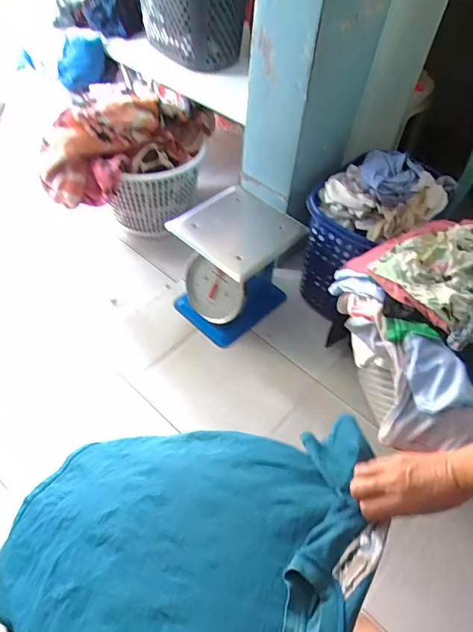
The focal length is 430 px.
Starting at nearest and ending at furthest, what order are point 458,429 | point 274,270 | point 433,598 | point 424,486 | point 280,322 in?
point 424,486 < point 458,429 < point 433,598 < point 280,322 < point 274,270

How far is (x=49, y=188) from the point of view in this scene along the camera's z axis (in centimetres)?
149.7

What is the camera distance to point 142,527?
532mm

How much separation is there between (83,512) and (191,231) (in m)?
0.780

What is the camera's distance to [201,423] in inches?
46.82

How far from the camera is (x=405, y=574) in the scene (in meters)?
1.096

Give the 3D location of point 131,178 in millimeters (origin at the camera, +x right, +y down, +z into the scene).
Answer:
(-351, -461, 1428)

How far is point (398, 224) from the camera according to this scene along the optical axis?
111.4 cm

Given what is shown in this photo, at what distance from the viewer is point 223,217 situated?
3.994 feet

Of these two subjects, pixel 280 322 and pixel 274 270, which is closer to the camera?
pixel 280 322

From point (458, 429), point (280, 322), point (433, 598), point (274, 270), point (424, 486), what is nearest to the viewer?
point (424, 486)

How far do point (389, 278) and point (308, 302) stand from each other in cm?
52.6

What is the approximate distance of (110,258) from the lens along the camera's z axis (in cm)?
159.7

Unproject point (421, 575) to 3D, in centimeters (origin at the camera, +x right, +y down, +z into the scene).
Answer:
(47.2, 66.0, 108.7)

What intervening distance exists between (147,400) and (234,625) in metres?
0.805

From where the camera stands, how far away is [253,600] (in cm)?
46.0

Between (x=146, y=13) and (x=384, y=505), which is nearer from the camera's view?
(x=384, y=505)

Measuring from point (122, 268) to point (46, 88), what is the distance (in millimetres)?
850

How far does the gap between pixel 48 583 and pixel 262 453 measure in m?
0.312

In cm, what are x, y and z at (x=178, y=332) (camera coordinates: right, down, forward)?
(-18.1, 5.0, 133.7)

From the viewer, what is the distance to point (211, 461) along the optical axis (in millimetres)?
595

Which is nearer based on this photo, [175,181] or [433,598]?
[433,598]

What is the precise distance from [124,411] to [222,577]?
0.760 m
